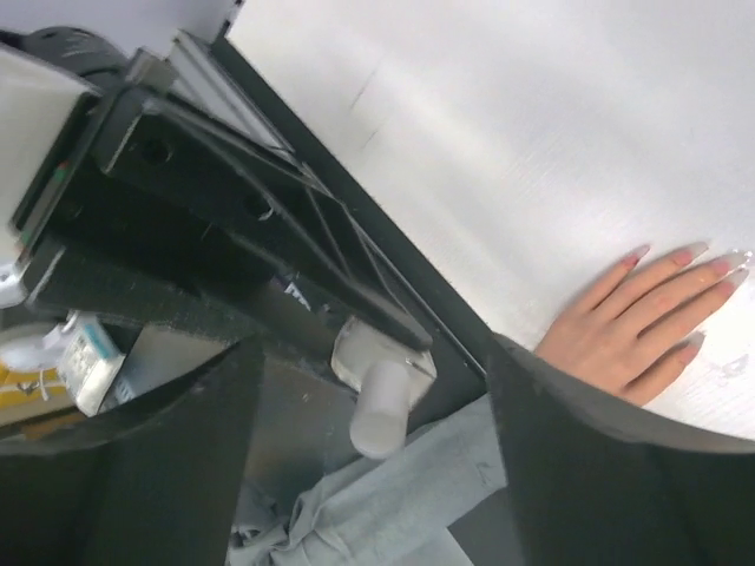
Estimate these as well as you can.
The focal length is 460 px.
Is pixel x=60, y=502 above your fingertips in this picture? no
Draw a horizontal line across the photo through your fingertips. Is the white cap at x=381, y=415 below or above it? below
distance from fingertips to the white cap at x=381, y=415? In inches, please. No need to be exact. 1 inch
